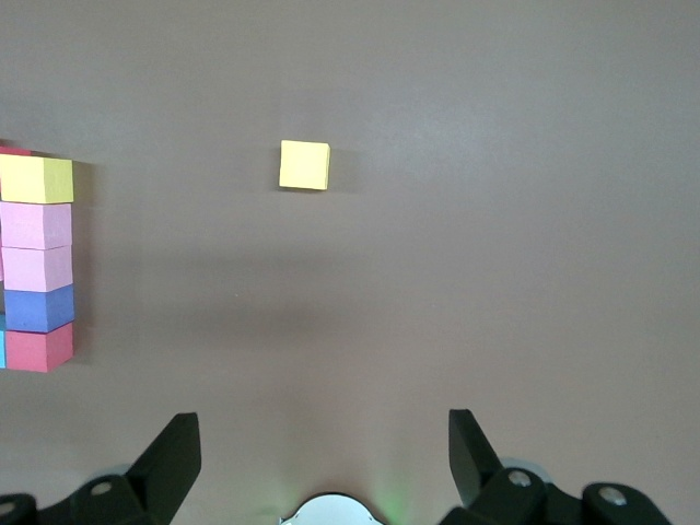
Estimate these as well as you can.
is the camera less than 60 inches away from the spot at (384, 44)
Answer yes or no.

yes

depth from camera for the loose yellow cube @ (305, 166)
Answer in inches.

about 22.1 inches

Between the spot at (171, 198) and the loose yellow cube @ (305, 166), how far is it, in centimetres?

about 22.3 centimetres

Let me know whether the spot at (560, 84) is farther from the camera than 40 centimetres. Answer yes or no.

yes

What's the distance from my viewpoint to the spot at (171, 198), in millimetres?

about 631 millimetres

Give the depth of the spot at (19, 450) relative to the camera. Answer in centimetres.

about 71.4 centimetres

